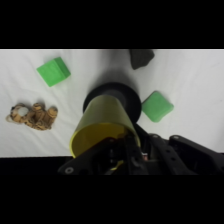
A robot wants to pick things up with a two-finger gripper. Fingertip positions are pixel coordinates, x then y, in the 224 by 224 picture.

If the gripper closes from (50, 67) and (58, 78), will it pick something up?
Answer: No

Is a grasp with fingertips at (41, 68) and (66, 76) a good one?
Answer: No

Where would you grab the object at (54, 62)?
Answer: [[53, 54], [58, 86]]

